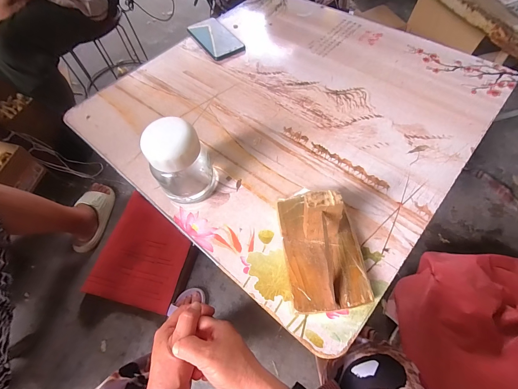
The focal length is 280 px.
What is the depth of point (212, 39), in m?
0.608
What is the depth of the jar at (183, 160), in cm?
37.0
